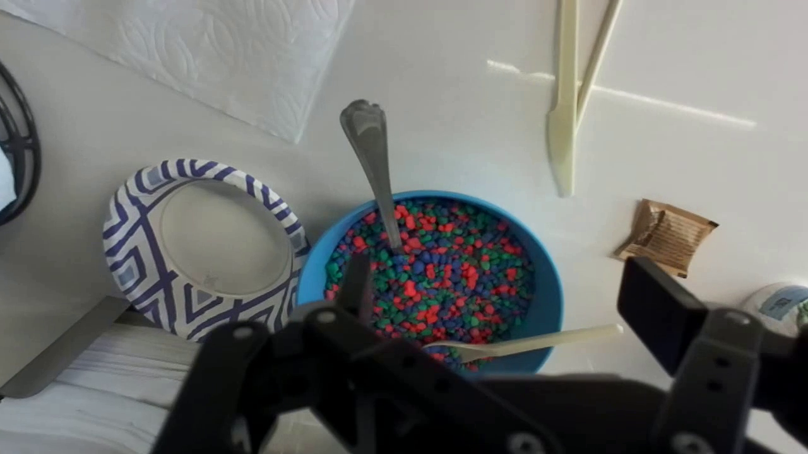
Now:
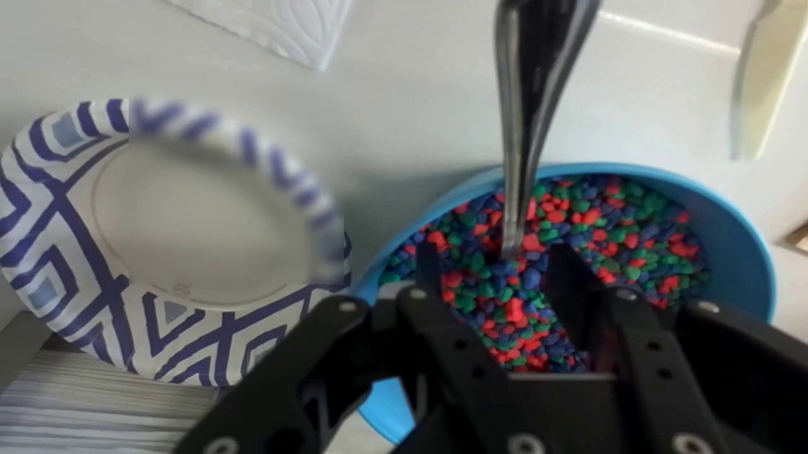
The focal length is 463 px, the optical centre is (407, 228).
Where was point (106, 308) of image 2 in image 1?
[161, 290]
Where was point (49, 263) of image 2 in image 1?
[132, 257]
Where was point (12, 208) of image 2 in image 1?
[119, 220]
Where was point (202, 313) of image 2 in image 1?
[221, 299]
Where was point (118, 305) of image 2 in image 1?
[169, 289]
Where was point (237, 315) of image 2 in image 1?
[244, 301]
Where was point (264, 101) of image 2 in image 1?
[264, 161]
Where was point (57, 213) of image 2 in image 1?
[140, 226]
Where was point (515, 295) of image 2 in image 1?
[409, 278]
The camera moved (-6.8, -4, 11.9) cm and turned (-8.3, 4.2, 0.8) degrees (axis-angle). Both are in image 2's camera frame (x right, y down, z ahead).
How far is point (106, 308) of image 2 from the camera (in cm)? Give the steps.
Same point in image 1: (161, 290)
Lens distortion: small
Without the rotation = (161, 290) rotated by (8.3, -4.2, -0.8) degrees = (119, 228)
Disparity in y = 228 - 308 = -80 px
Pixels from centre = 228 - 228 = 0 px
Depth = (focal length * move down - pixels from centre * move ahead) / disparity = (463 * (-4) - 0 * 11.9) / (-80) = (-1852 - 0) / (-80) = -1852 / (-80) = 23.1 cm
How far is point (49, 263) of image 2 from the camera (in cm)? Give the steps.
Same point in image 1: (132, 257)
Lens distortion: small
Without the rotation = (132, 257) rotated by (8.3, -4.2, -0.8) degrees = (84, 194)
Disparity in y = 194 - 263 = -69 px
Pixels from centre = 194 - 228 = -34 px
Depth = (focal length * move down - pixels from centre * move ahead) / disparity = (463 * (-4) - (-34) * 11.9) / (-69) = (-1852 - (-404.6)) / (-69) = -1447.4 / (-69) = 21.0 cm
